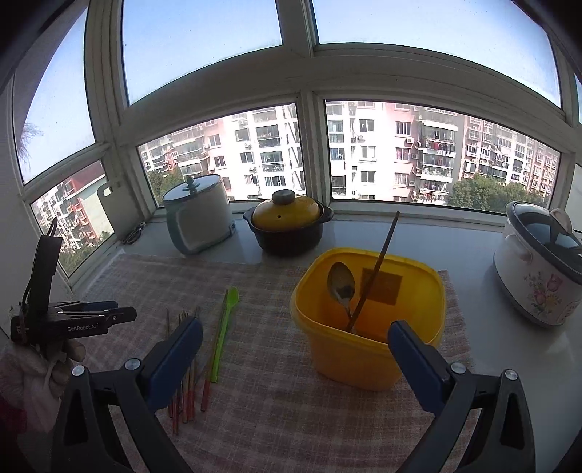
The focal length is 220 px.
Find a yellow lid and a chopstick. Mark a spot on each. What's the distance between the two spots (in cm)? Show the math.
Yellow lid: pixel (286, 212), depth ≈ 44.0 cm
Chopstick: pixel (381, 257), depth ≈ 23.2 cm
Offset across the image ≈ 13.9 cm
Depth offset = 44.0 - 23.2 = 20.8 cm
Distance = √(offset across the image² + depth offset²) = √(13.9² + 20.8²) = 25.0 cm
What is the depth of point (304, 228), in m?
0.426
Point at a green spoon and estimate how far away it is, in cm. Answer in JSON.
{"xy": [233, 293], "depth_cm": 38.4}
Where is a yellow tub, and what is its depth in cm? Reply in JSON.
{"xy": [407, 291], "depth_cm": 23.9}
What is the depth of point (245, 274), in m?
0.450
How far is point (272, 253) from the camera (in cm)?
48.6
